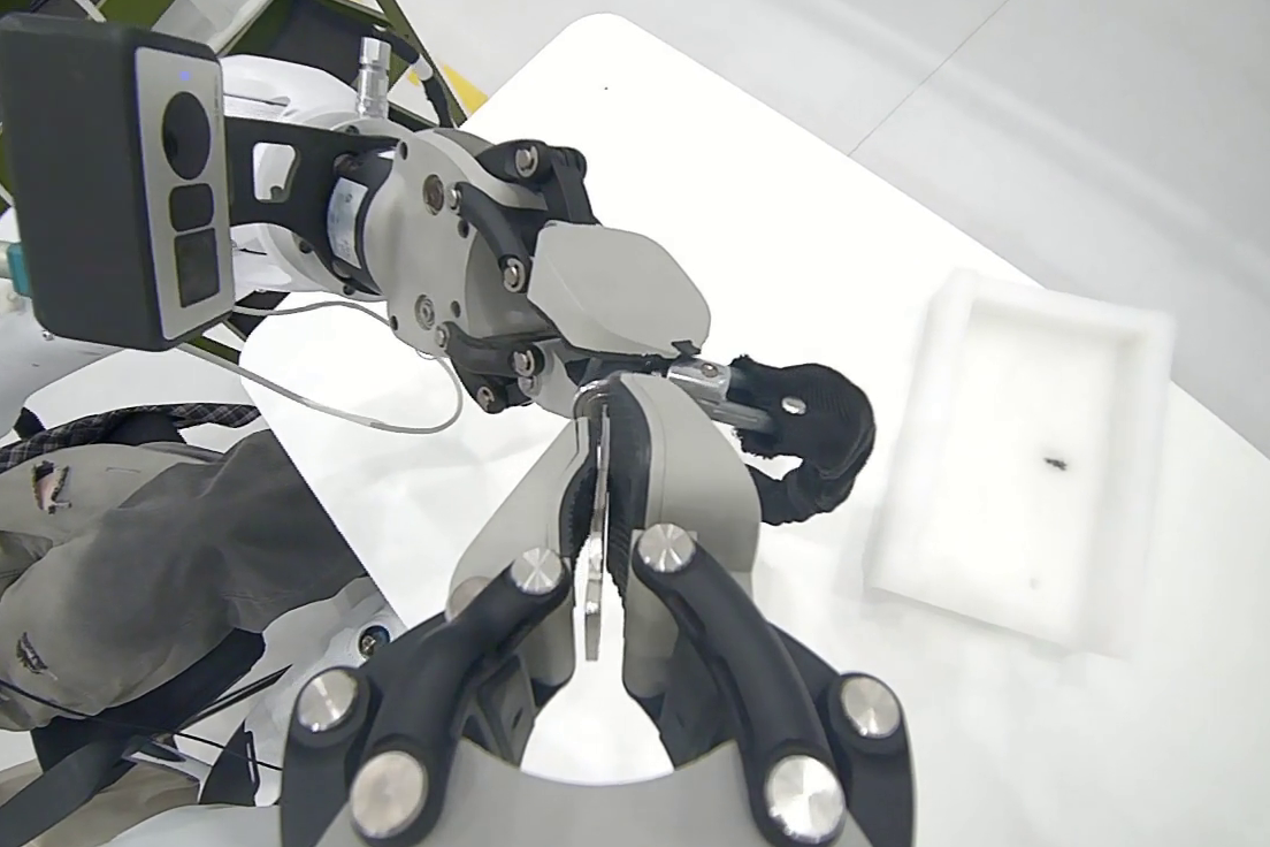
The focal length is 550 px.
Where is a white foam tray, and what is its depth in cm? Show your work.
Location: (1018, 504)
Edge pixels: (900, 432), (1155, 490)
Apparent span = sqrt((1155 - 900)^2 + (490 - 432)^2) = 262 px
Actual span ≈ 17.4 cm
Distance = focal length * actual span / apparent span = 550 * 17.4 / 262 = 36.5 cm
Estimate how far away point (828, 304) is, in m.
0.479
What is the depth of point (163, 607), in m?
0.574
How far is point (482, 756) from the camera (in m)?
0.064
